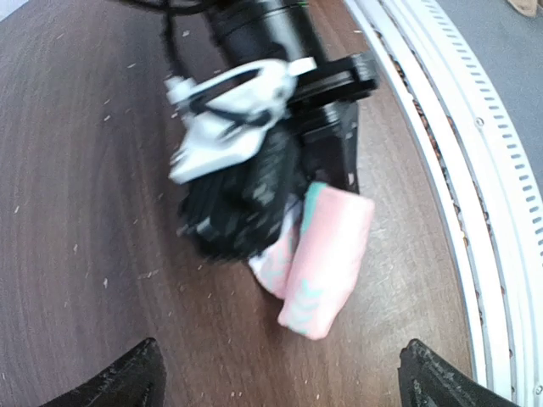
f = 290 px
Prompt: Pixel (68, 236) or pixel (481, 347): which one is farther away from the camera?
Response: pixel (68, 236)

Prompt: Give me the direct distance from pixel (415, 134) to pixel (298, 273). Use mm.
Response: 161 mm

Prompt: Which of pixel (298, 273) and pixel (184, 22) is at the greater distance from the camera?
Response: pixel (184, 22)

